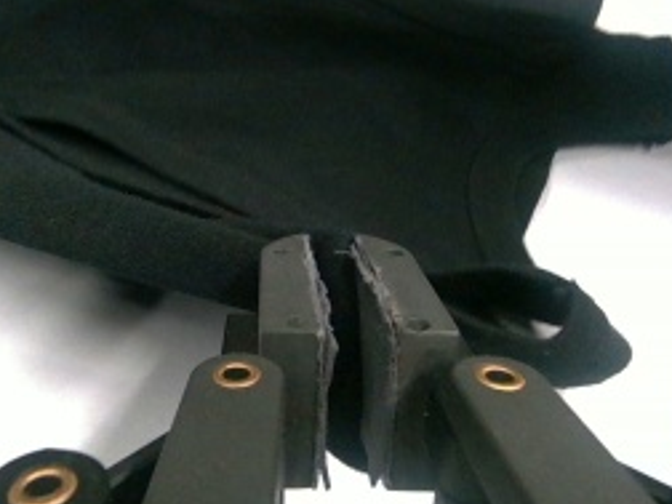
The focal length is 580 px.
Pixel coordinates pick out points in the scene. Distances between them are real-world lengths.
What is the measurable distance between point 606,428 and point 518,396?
11.8 cm

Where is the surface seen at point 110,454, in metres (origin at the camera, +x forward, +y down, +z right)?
(0.136, 0.049, -0.055)

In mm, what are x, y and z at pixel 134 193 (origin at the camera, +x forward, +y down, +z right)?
(184, -19, -66)

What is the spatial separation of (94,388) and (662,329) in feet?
0.58

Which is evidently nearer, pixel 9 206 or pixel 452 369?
pixel 452 369

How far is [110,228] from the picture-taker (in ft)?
0.42

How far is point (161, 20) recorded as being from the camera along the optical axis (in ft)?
0.81

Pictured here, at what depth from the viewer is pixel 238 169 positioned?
0.643 ft

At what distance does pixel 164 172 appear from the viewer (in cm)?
18.6

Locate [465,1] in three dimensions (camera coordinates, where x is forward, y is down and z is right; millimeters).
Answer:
(289, -123, 63)

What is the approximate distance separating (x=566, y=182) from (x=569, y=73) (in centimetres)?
6.1

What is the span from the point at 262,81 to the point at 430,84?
0.237 ft

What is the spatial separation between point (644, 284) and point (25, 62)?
0.24m

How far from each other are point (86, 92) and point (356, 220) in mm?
112

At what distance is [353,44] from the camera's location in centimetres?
25.8

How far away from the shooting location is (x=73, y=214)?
0.13m

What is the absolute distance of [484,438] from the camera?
0.211 ft

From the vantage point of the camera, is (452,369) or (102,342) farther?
(102,342)

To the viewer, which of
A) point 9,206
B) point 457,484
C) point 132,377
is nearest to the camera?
point 457,484

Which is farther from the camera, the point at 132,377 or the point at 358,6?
the point at 358,6

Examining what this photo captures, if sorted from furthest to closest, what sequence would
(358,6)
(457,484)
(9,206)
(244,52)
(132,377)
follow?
(358,6)
(244,52)
(132,377)
(9,206)
(457,484)

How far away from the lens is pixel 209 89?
225mm

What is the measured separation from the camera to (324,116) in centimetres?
22.5
